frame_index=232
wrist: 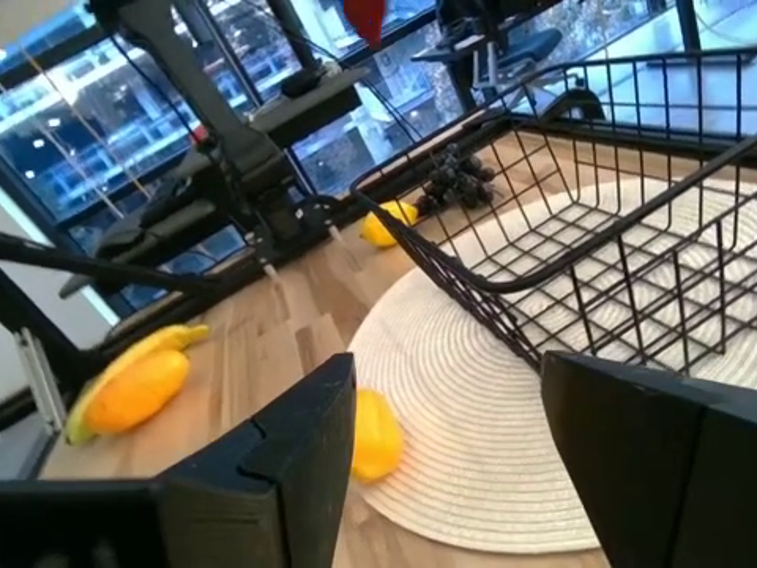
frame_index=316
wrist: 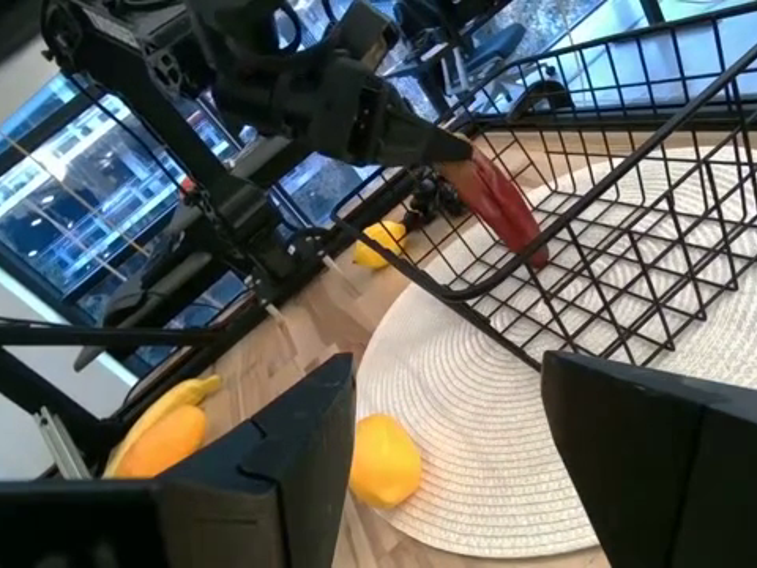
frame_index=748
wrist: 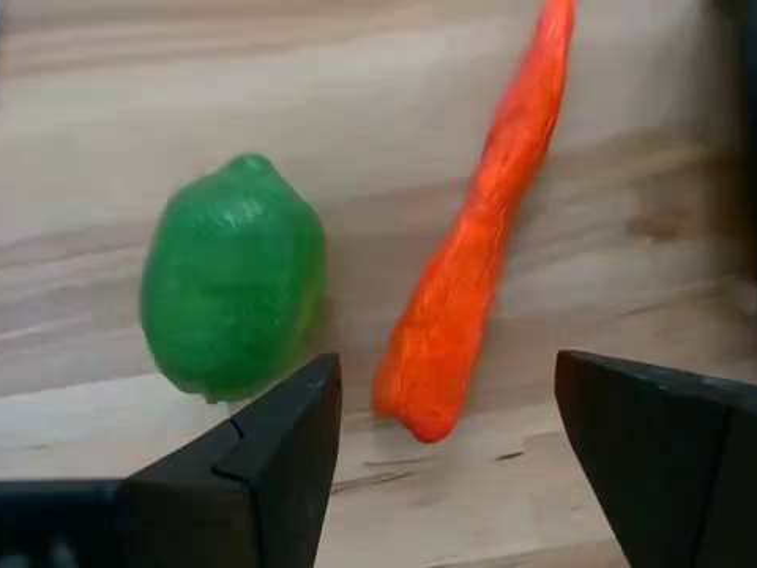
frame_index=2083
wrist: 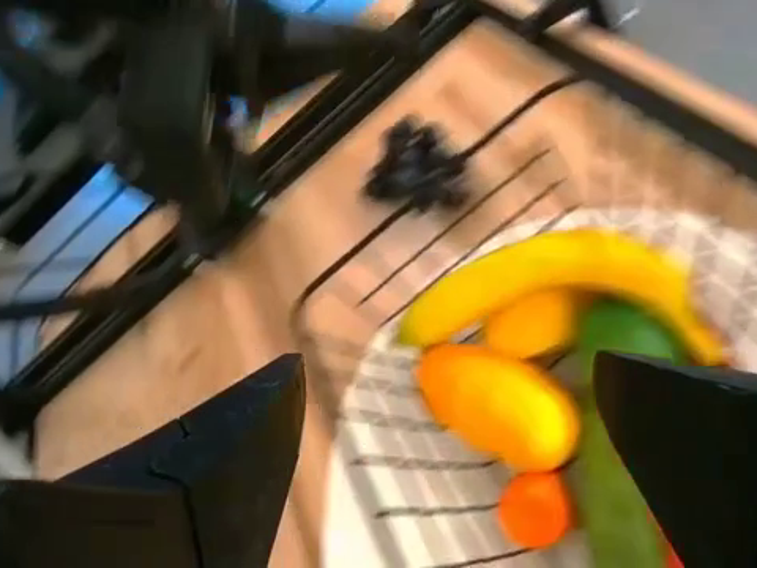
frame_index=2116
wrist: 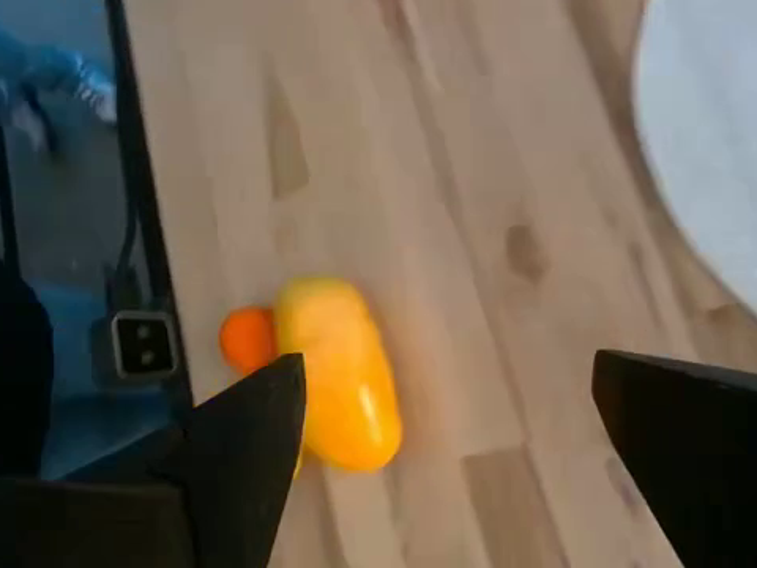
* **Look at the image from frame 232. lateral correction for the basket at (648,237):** right
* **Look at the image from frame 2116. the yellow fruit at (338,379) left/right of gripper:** left
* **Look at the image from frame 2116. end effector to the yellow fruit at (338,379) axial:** 14 centimeters
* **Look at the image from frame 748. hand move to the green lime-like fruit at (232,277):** left by 6 centimeters, up by 1 centimeter and forward by 3 centimeters
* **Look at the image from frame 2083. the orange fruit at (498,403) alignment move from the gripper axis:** right by 4 centimeters and down by 11 centimeters
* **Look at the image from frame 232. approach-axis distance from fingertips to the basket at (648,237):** 30 centimeters
